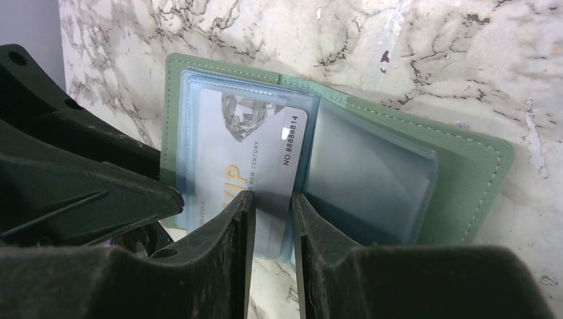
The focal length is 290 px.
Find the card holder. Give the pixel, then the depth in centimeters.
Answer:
(464,173), 9.9 centimeters

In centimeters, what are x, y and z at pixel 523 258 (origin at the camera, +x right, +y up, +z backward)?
(7.9, -3.2, -9.3)

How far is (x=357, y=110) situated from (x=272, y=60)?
0.060 metres

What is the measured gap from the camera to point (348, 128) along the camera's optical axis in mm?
121

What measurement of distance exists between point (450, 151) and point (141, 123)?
272mm

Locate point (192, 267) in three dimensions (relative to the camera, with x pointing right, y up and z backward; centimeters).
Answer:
(-1.6, -1.9, -5.0)

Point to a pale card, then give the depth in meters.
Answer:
(233, 153), 0.145 meters

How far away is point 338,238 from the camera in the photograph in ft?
0.277

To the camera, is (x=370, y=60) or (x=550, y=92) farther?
(x=370, y=60)

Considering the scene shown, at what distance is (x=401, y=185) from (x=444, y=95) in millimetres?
36

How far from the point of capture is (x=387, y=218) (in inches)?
4.63

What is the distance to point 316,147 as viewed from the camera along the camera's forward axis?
133mm

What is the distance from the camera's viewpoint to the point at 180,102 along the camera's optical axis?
144mm

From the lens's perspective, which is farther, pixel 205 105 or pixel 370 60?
pixel 205 105

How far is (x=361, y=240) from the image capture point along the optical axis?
0.127 metres

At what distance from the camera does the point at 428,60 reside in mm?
102

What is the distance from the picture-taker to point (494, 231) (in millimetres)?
97

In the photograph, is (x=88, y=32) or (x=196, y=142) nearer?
(x=196, y=142)

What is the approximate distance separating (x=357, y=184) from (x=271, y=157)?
0.043 meters
